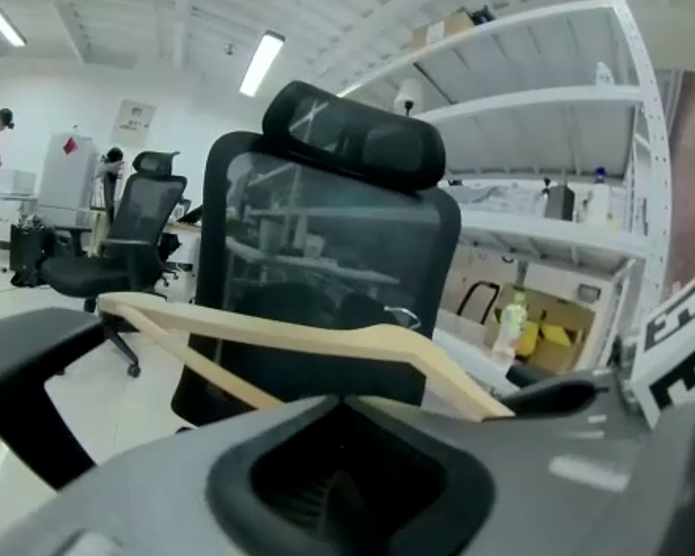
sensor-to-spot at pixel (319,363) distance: 14.7 in
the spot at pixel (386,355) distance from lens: 7.6 in
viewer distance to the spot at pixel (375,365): 15.7 in
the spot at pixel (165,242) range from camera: 84.6 in
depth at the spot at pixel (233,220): 13.6 in
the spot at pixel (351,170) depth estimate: 16.6 in
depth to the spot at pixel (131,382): 30.4 in
